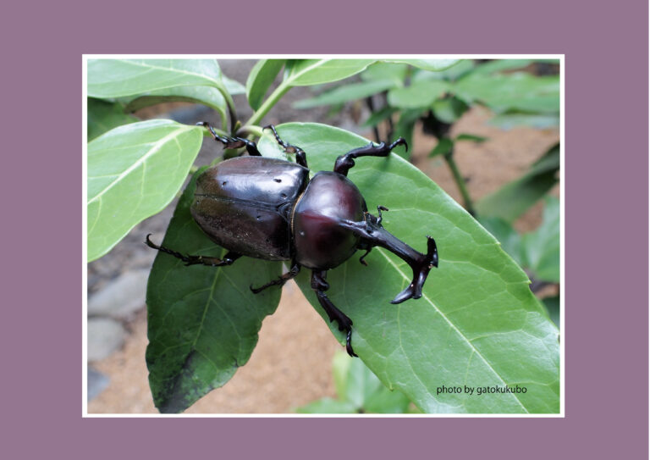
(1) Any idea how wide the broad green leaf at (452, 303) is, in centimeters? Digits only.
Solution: 4.8
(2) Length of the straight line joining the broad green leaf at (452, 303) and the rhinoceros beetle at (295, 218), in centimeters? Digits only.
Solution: 5.2
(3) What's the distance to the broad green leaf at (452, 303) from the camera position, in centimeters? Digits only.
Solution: 19.1
